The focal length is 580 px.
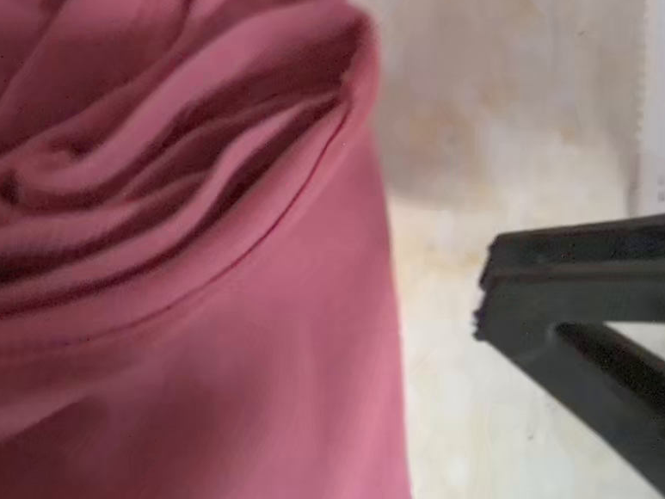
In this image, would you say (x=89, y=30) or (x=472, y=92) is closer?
(x=89, y=30)

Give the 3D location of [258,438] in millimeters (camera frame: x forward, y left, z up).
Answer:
(123, 16, -38)

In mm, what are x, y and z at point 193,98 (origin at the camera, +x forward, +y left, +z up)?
(118, 29, 29)

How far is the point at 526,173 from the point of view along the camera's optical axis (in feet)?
0.997

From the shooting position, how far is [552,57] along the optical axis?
33.1cm

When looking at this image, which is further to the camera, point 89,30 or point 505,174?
point 505,174

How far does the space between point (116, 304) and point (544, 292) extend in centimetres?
8.9

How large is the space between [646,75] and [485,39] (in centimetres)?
21.2

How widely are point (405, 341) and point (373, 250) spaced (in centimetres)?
8.4

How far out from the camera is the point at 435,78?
0.800 ft

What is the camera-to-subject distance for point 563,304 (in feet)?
0.430

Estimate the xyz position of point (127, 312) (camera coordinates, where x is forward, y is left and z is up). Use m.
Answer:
(0.103, 0.038, -0.011)

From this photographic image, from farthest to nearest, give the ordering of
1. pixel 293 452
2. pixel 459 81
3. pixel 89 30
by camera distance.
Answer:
pixel 459 81
pixel 293 452
pixel 89 30

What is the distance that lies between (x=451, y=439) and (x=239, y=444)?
0.149 metres

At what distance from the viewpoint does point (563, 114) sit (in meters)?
0.339

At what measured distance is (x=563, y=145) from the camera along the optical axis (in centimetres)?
33.8

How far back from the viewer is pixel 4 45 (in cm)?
9.9

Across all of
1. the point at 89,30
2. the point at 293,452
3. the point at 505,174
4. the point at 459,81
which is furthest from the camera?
the point at 505,174

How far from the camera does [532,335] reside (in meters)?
0.135

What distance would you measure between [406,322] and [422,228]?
1.39 inches

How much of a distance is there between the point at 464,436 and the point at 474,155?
0.114 meters

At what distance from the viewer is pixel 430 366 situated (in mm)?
238
